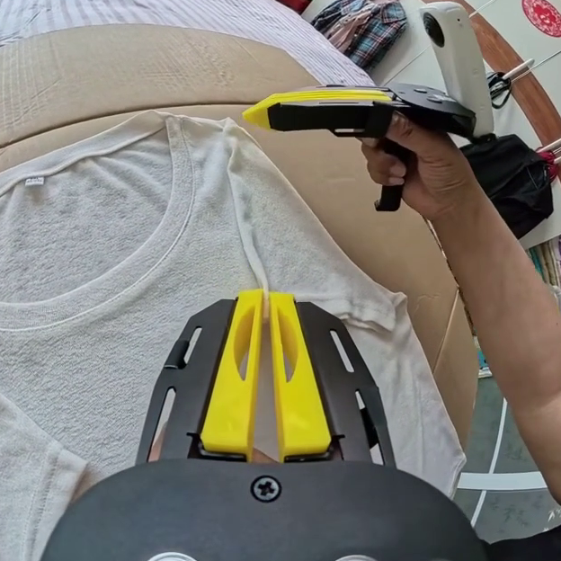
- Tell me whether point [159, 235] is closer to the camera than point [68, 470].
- no
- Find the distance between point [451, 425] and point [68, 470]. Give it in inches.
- approx. 23.5 inches
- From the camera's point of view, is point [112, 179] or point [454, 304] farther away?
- point [454, 304]
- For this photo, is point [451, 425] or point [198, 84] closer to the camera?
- point [198, 84]
